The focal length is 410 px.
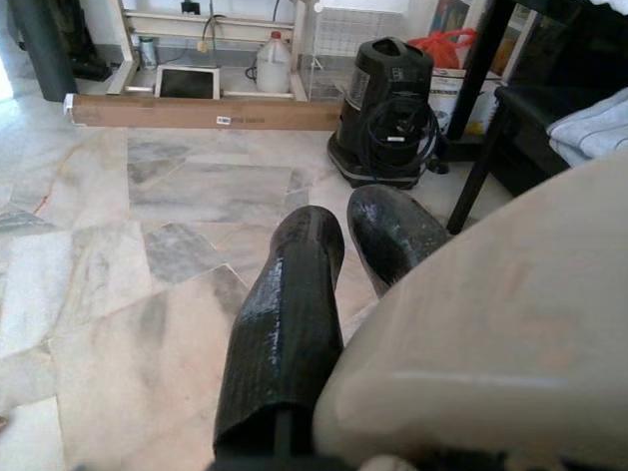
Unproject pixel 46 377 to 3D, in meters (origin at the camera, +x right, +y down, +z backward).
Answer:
(-0.492, 0.262, -0.743)

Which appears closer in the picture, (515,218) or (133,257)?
(515,218)

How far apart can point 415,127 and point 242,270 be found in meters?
0.617

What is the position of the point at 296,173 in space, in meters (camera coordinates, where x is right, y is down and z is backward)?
(-0.056, -0.198, -1.271)

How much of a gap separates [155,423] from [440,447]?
765 millimetres

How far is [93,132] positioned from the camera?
4.287 feet

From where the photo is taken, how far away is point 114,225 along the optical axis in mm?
1026

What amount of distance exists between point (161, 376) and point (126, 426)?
9.9 centimetres

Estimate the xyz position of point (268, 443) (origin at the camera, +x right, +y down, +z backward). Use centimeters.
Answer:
(-0.9, 4.1, -8.0)

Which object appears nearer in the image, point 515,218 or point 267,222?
point 515,218

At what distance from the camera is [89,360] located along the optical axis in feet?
2.541

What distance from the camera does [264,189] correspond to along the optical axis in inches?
47.12

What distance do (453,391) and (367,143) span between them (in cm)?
111.2

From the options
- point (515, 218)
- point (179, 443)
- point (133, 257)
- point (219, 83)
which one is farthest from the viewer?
point (219, 83)

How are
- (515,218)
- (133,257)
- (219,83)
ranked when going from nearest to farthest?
(515,218), (133,257), (219,83)

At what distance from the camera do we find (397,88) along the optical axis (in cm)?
106.5

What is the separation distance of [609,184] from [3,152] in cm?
149.5

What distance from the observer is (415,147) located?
116.0 cm

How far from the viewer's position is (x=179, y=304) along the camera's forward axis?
0.883 m

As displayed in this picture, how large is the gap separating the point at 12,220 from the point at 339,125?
0.926 meters

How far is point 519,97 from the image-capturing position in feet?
2.885

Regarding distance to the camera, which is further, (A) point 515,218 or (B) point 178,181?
(B) point 178,181

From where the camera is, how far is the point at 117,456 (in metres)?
0.666
